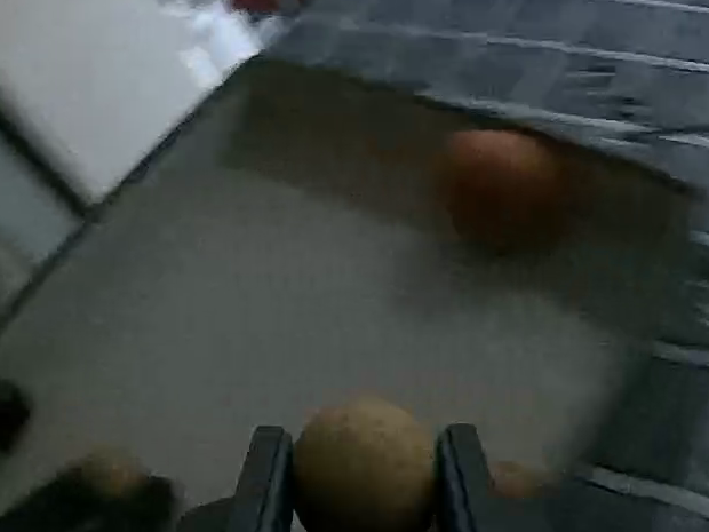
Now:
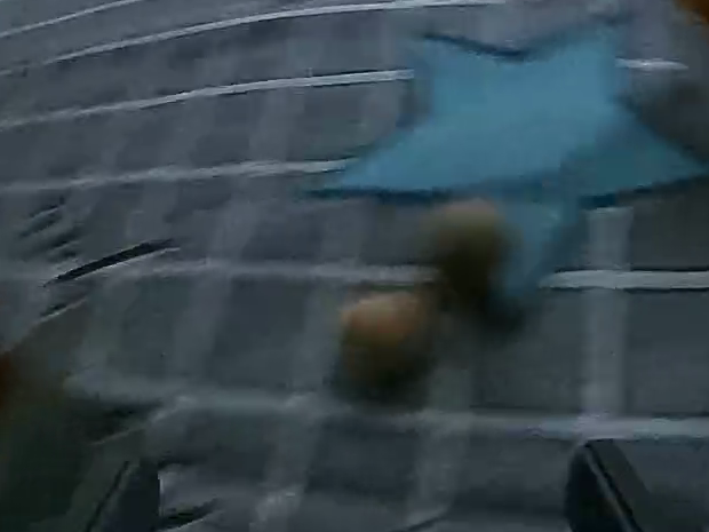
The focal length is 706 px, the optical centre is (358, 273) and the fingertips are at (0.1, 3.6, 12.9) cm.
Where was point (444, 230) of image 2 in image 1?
out of view
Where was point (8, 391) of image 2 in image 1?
[578, 223]
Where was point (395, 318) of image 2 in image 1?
out of view
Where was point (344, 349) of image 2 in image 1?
out of view
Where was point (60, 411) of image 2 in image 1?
[662, 250]
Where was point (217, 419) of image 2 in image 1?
out of view
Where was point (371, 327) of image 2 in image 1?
out of view
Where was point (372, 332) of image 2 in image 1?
out of view
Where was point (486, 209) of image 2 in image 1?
out of view
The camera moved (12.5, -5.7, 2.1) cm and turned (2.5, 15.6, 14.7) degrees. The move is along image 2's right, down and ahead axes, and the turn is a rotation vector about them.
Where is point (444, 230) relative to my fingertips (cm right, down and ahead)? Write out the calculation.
Match in image 1: out of view, so can't triangulate
Estimated depth ≈ 18.3 cm
Right of the camera = (x - centre x) × depth / focal length = (444 - 358) × 18.3 / 706 = 2.2 cm
Down from the camera = (y - centre y) × depth / focal length = (230 - 273) × 18.3 / 706 = -1.1 cm
From the fingertips = (right, down, depth) - fingertips = (2.2, -1.1, 18.3) - (0.1, 3.6, 12.9) = (2.1, -4.7, 5.4) cm
Between the fingers? no
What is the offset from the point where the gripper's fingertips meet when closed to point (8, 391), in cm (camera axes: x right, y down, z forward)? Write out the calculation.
Match in image 1: (578, 223)
Lens distortion: too large to triangulate
Estimated depth ≈ 19.7 cm
Right of the camera ≈ -10.8 cm
Down from the camera ≈ 3.7 cm
From the fingertips = (right, down, depth) - fingertips = (-10.8, 3.7, 19.7) - (0.1, 3.6, 12.9) = (-10.9, 0.1, 6.8) cm
Between the fingers? no
